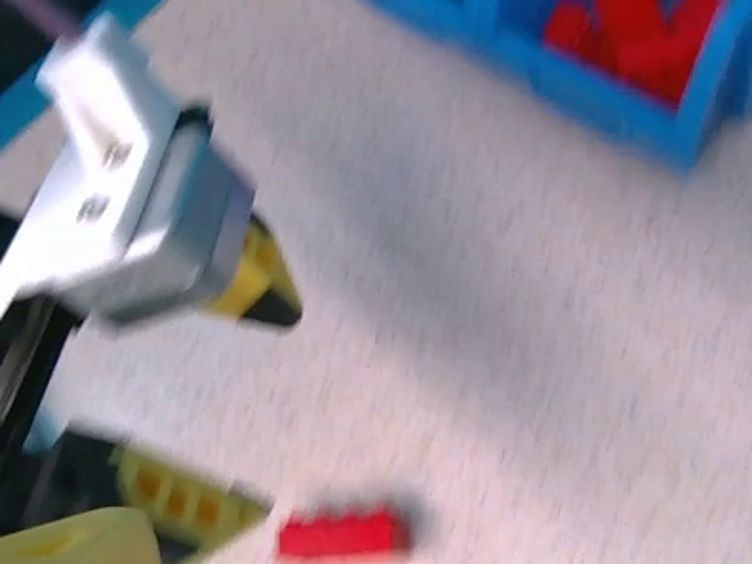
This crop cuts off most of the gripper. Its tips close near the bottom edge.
The left/right gap between the gripper fingers and the lego at pixel x=330, y=536 measures 2.4 in to the left.
The distance between the lens and the lego at pixel x=330, y=536 is 14.9 in.
